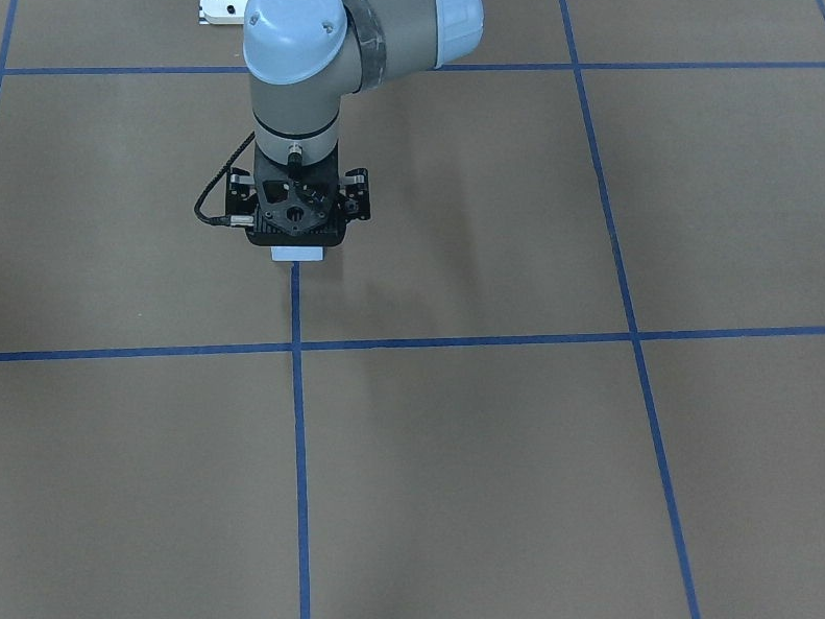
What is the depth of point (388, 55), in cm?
56.0
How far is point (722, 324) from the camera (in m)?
0.877
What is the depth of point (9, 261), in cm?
86.0
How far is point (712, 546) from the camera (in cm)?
76.0
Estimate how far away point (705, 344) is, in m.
0.858
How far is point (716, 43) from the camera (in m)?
1.064
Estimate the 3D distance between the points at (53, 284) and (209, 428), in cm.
25.7
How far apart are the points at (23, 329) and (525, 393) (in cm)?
58.0
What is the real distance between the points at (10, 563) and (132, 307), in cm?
29.0
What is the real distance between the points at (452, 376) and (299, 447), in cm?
19.1
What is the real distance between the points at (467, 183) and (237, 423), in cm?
41.8
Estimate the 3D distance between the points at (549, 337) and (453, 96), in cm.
36.2
